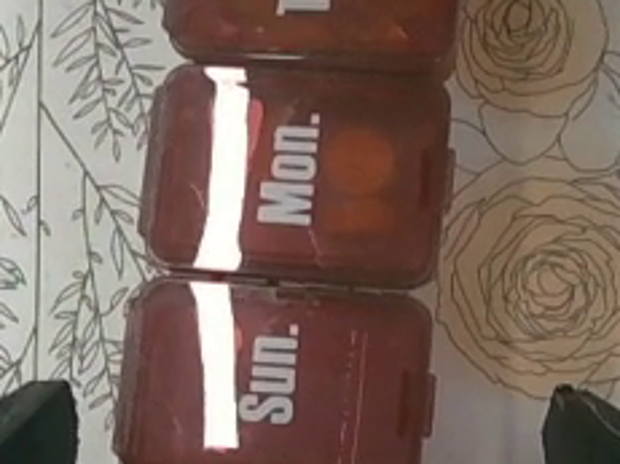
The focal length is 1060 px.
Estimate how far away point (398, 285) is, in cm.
13.8
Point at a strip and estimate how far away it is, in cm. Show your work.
Position in the image: (301, 71)
Edge pixels: (182, 54), (444, 74)
Apparent size = sqrt((444 - 182)^2 + (74 - 54)^2) = 263 px
Actual size ≈ 3.7 cm
Distance from the camera = focal length * actual size / apparent size = 1060 * 3.7 / 263 = 14.9 cm
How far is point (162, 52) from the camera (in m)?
0.191
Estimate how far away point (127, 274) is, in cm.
19.0
